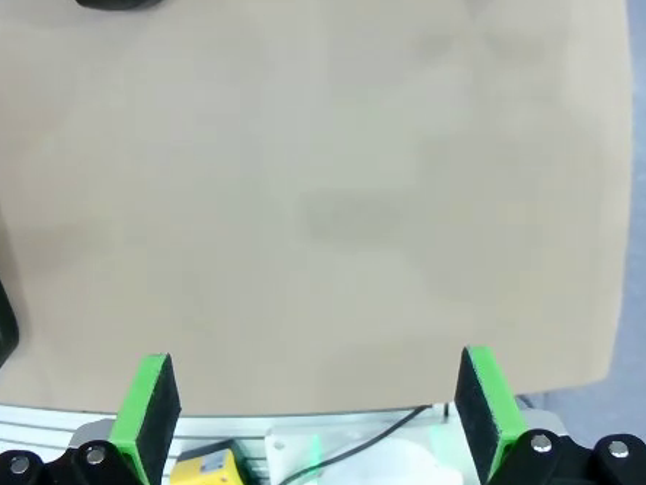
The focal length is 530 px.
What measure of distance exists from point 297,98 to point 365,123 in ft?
0.151

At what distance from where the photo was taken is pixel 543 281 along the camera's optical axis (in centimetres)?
35.8

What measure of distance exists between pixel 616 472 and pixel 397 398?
1.015ft

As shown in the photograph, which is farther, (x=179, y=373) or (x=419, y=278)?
(x=179, y=373)

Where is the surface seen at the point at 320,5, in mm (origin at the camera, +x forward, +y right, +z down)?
(308, -1, -147)

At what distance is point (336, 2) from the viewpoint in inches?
12.11

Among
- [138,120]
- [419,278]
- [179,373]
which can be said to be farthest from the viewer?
[179,373]

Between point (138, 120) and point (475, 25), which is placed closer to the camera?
point (475, 25)

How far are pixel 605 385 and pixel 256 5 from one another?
4.959ft

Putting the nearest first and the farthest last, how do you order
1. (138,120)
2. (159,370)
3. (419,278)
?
(159,370) < (138,120) < (419,278)

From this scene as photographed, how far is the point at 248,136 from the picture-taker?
332mm

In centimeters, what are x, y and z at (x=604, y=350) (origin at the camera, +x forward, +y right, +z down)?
(37.4, 22.3, 8.7)

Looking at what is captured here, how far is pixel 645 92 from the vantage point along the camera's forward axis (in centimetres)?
115.9

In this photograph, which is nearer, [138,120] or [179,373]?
[138,120]

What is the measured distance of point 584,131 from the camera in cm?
32.7

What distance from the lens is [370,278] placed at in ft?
1.175

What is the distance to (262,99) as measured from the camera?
0.325 metres

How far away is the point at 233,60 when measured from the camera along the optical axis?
1.045ft

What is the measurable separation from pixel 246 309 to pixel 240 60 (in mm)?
168

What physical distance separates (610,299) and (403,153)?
0.197m

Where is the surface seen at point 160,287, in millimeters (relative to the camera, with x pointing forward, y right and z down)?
(363, -114, 33)

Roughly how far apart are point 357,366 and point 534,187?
17.7cm

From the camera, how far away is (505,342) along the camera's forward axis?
0.372 m
